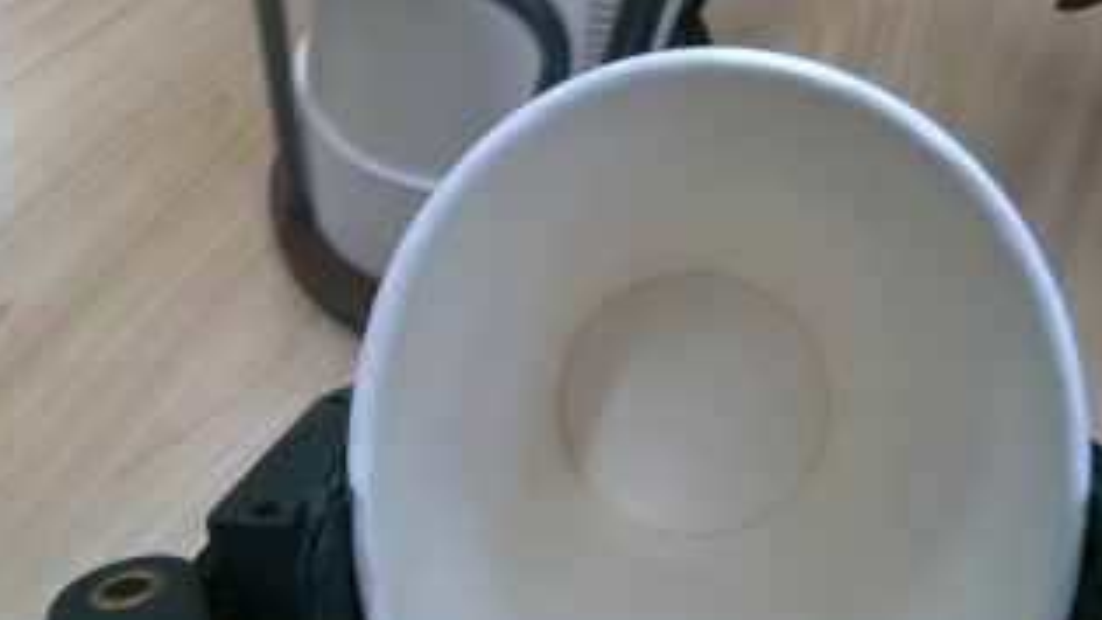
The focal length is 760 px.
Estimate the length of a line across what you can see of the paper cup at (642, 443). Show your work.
Real size: about 7.3 cm
Edge pixels: (351, 443), (1086, 443)
Size in pixels = 1086 - 351 = 735 px
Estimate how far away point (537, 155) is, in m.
0.079
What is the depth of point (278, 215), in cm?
23.6
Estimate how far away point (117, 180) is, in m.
0.238
